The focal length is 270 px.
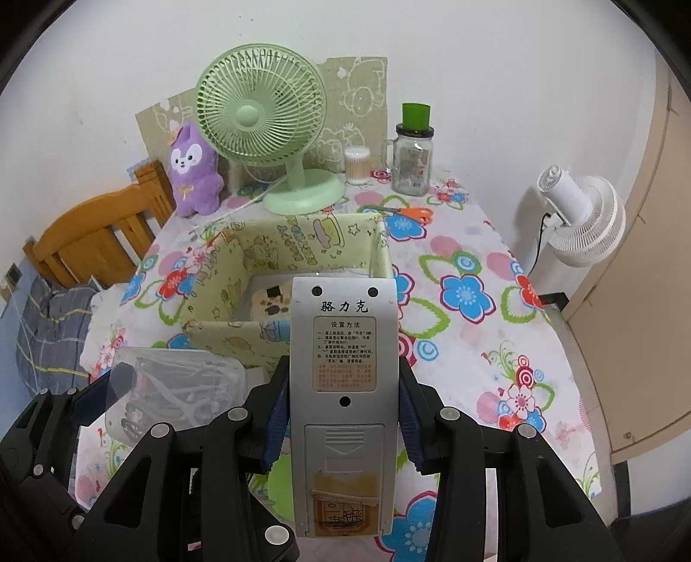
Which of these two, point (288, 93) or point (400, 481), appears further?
point (288, 93)

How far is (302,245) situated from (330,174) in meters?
0.289

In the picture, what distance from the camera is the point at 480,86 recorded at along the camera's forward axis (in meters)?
0.410

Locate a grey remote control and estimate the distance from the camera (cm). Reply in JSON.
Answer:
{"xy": [343, 376], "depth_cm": 9.9}

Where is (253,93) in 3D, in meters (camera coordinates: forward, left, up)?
(0.265, 0.121, 0.272)

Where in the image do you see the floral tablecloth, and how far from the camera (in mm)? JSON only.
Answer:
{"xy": [458, 294], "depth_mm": 335}

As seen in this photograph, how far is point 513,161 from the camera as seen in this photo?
1.836 feet

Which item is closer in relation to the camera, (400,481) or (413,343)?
(400,481)

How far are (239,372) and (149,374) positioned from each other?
0.201 ft

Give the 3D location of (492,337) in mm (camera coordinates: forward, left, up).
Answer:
(289, -183, -51)

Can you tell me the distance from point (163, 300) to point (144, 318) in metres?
0.046

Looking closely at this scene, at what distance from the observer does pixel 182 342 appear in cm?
31.4

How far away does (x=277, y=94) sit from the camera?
0.892 ft

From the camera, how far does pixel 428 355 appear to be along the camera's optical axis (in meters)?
0.284

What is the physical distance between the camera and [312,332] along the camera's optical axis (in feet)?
0.339

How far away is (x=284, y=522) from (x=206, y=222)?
1.784 ft

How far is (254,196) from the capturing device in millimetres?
547

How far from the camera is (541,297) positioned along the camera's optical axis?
1108 mm

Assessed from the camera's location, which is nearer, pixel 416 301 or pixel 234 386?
pixel 234 386

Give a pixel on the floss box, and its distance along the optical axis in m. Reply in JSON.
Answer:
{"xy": [173, 389], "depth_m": 0.110}
